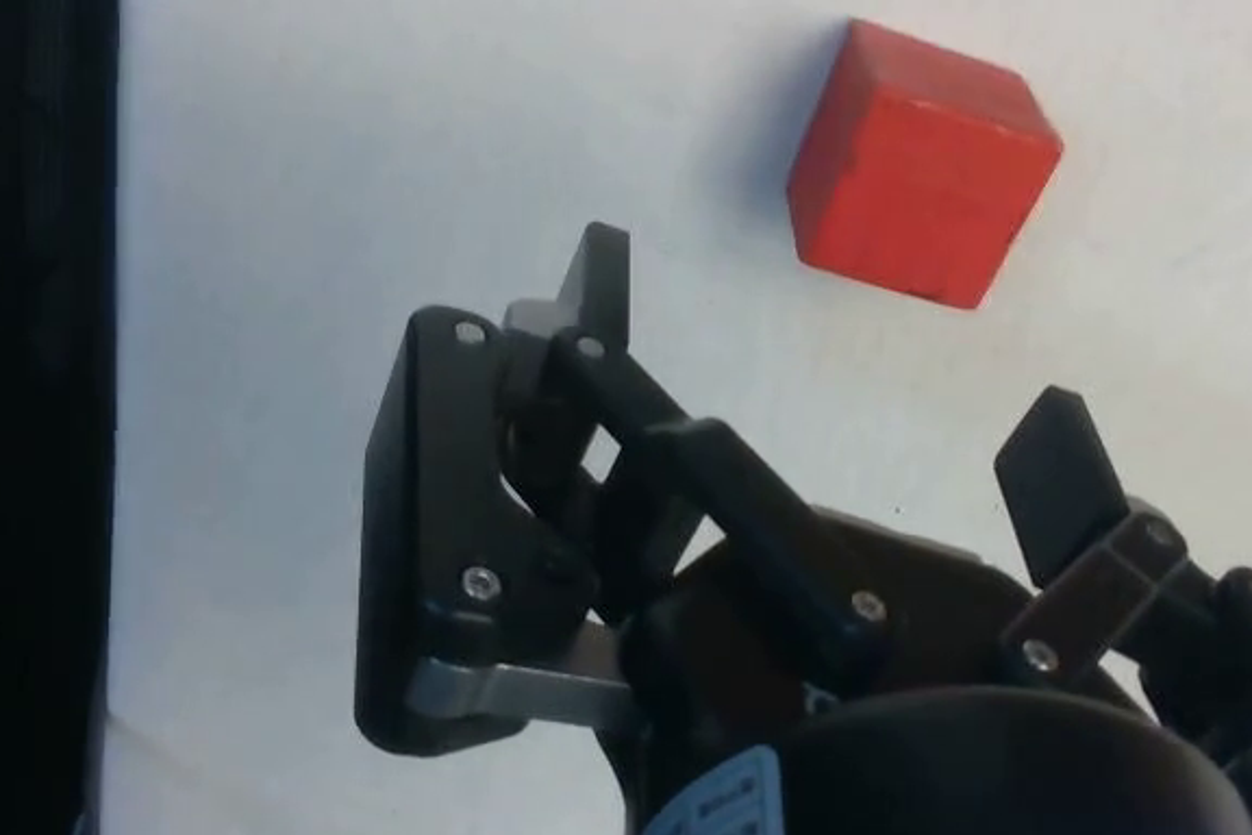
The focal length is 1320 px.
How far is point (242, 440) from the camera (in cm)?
43.8
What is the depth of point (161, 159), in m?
0.38
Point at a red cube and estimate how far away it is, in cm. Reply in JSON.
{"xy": [922, 161], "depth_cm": 32.1}
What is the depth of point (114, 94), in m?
0.37
